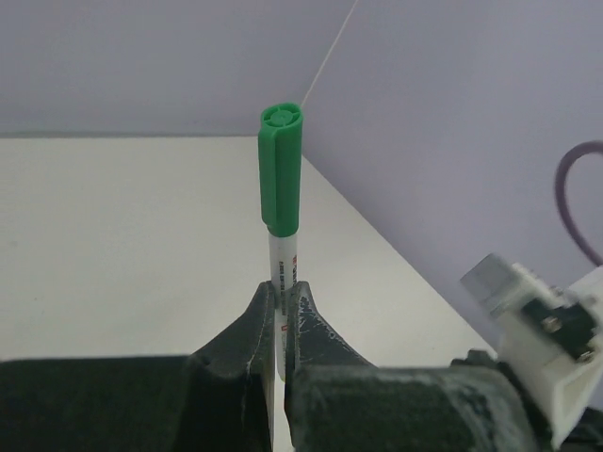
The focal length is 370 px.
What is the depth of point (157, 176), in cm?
53.4
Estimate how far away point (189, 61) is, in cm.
56.5
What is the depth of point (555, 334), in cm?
14.7
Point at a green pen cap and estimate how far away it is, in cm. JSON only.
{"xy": [279, 137], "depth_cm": 11.0}
